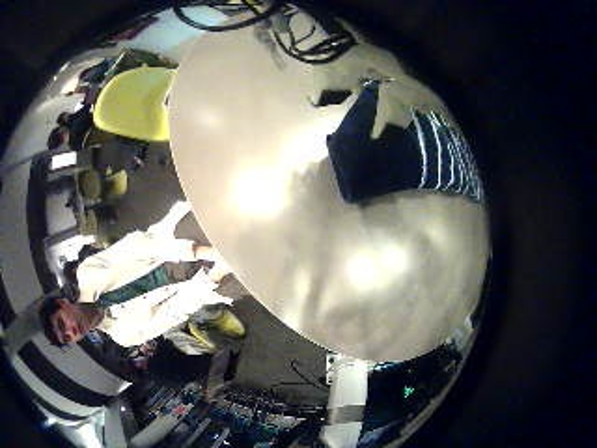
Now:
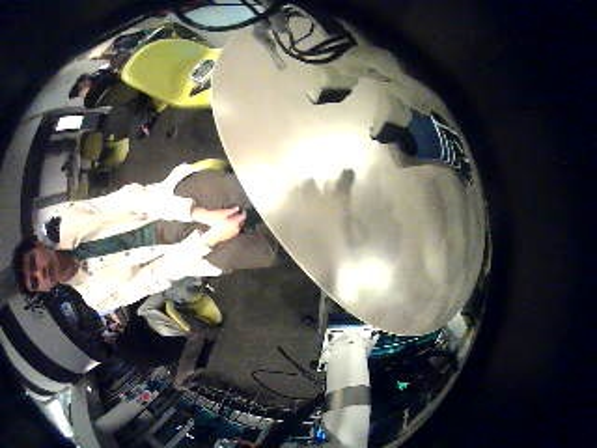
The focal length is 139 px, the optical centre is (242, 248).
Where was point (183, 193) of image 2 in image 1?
[183, 234]
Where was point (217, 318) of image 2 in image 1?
[240, 330]
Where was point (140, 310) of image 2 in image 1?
[166, 334]
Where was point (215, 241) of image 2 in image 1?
[220, 276]
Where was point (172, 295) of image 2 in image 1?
[194, 317]
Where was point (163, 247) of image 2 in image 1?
[175, 285]
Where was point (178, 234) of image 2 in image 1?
[186, 272]
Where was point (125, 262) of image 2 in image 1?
[144, 303]
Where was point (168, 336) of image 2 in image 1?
[195, 355]
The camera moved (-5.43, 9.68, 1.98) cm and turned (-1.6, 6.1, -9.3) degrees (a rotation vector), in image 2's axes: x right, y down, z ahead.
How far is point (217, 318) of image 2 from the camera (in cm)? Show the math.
Same point in image 1: (240, 330)
Lens distortion: too large to triangulate
Depth ≈ 141.5 cm
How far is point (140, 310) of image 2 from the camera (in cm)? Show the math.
Same point in image 1: (166, 334)
Lens distortion: too large to triangulate
Depth ≈ 96.9 cm
